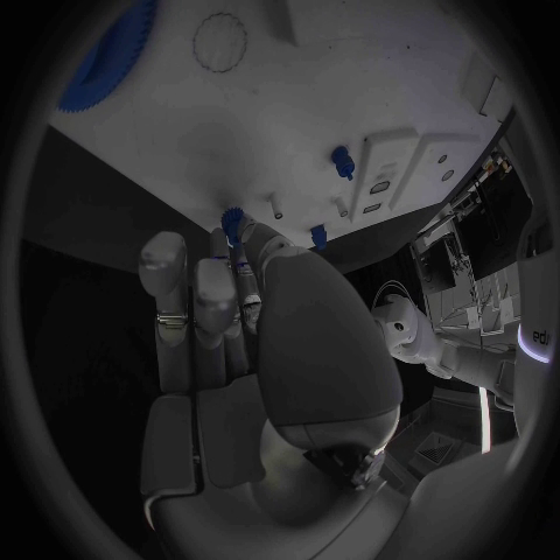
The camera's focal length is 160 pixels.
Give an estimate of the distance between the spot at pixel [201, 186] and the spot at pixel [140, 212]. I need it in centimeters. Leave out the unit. 6.0
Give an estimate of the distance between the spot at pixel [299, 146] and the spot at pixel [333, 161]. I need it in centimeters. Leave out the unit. 3.4
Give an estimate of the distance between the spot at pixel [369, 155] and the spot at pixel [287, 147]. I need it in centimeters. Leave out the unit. 6.7
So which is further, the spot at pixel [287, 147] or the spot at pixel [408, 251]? spot at pixel [408, 251]
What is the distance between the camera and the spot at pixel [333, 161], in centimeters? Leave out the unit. 10.9
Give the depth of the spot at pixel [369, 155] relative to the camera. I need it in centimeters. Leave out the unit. 9.7
